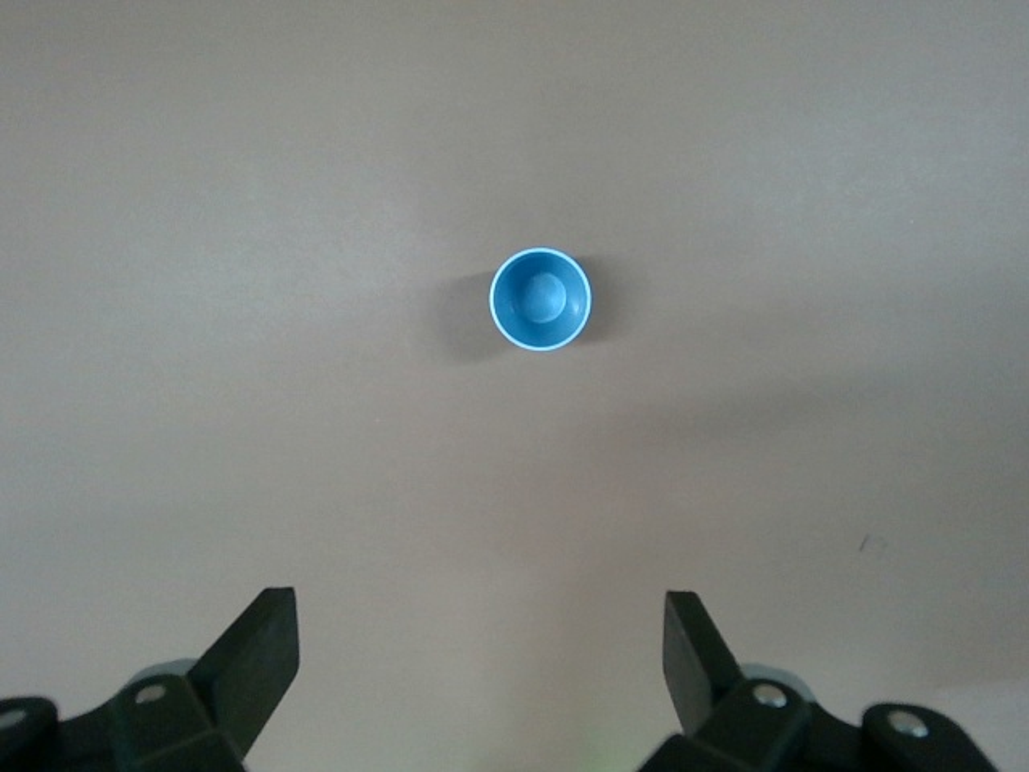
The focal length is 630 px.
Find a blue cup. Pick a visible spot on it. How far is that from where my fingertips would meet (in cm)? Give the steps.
Where the fingertips would meet: pixel (480, 628), depth ≈ 16.4 cm
Blue cup: pixel (541, 298), depth ≈ 56.4 cm
Ahead = object depth − fingertip depth = 56.4 − 16.4 = 40.0 cm
Right of the fingertips ≈ 3.0 cm
Down from the fingertips ≈ -14.8 cm
Straight-line distance = √(ahead² + right² + down²) = √(40.0² + 3.0² + (-14.8)²) = 42.8 cm
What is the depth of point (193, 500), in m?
0.617
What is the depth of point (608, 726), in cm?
65.4
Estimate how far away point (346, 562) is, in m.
0.626
